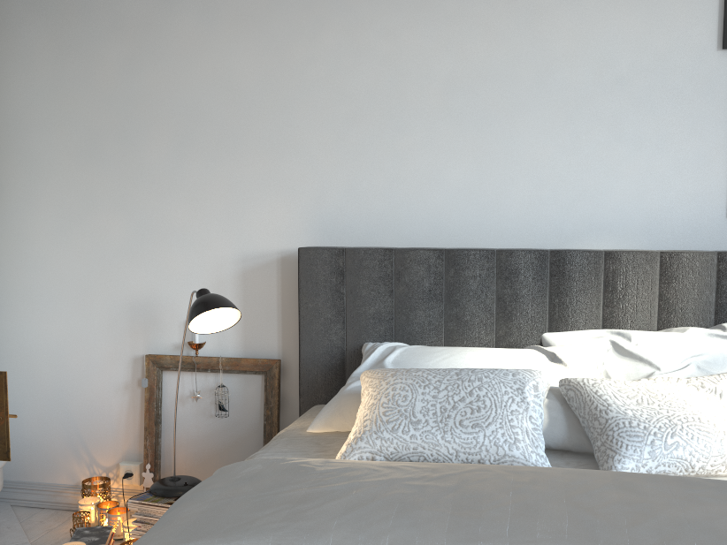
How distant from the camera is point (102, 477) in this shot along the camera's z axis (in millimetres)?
3063

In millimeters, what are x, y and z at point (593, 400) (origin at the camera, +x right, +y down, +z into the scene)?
(577, 321, 1942)

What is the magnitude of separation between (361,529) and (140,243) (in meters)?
1.89

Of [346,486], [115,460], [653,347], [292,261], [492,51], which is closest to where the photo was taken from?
[346,486]

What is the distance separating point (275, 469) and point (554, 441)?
727 millimetres

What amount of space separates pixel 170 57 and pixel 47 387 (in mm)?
1366

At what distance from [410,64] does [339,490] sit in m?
1.64

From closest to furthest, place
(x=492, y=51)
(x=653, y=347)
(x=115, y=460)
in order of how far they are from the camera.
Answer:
(x=653, y=347) → (x=492, y=51) → (x=115, y=460)

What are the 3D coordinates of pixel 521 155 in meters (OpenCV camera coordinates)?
(0.53, -0.39, 2.65)

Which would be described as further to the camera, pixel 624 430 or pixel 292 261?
pixel 292 261

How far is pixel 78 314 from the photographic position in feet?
10.0

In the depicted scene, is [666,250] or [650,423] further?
[666,250]

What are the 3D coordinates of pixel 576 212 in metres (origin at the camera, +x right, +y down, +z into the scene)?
(0.72, -0.20, 2.63)

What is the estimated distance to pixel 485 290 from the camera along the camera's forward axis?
8.36ft

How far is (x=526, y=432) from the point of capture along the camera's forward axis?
6.16 feet

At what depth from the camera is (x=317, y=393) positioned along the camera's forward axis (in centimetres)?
270

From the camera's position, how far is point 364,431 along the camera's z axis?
1.93 m

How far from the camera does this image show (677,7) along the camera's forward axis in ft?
8.25

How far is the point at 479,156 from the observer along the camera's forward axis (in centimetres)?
268

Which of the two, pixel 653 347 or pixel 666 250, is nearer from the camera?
pixel 653 347

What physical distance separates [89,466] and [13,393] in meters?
0.43

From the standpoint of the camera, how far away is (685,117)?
8.30 ft

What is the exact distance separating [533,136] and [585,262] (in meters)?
0.48
